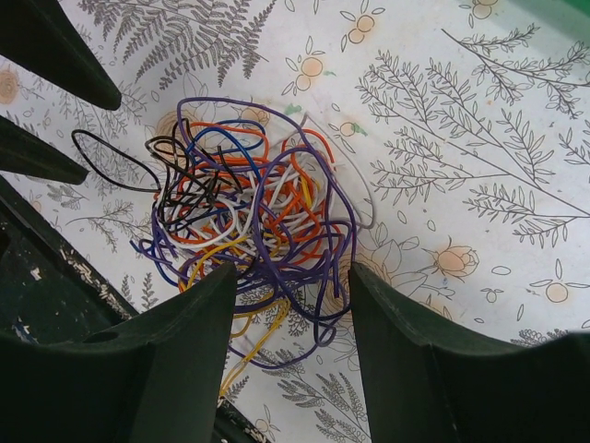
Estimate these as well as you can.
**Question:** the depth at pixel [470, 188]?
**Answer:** 0.183 metres

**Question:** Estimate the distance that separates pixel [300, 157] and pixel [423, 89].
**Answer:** 0.075 metres

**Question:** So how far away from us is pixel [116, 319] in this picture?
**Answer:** 0.268 metres

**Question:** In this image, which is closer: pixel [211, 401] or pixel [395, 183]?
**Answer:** Pixel [211, 401]

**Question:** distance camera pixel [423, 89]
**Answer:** 0.189 metres

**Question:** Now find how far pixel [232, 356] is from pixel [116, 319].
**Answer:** 0.103 metres

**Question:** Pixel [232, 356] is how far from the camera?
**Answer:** 0.227 metres

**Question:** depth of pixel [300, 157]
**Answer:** 0.207 metres

